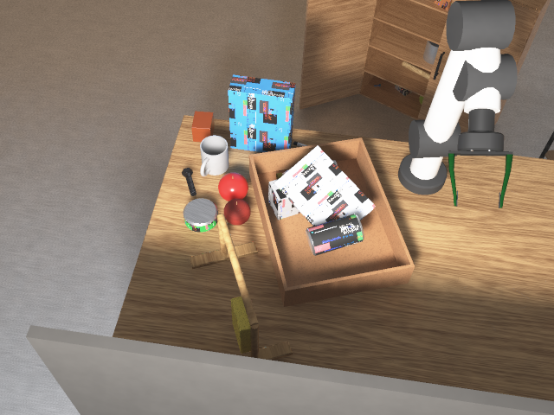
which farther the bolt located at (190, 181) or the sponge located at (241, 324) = bolt
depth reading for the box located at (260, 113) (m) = 1.57
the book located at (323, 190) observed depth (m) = 1.49
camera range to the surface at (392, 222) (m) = 1.48
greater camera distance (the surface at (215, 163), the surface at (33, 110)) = surface at (33, 110)
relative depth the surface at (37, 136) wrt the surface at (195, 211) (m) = 1.31
